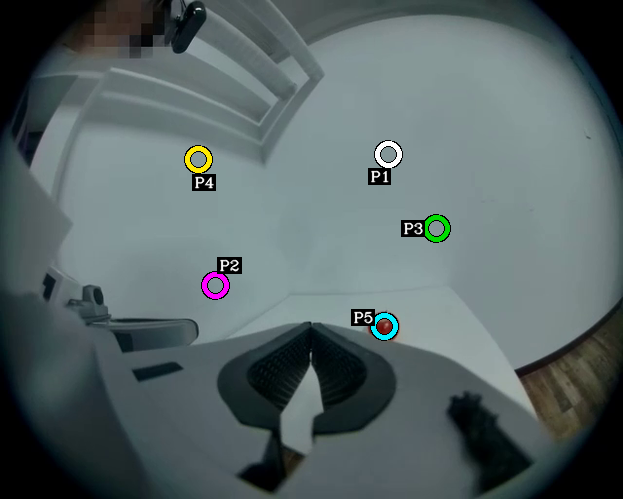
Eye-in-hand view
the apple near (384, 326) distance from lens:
29.9 cm.
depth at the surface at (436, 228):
47.6 cm.
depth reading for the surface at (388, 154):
51.6 cm.
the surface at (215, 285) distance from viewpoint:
50.5 cm.
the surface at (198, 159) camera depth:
47.8 cm.
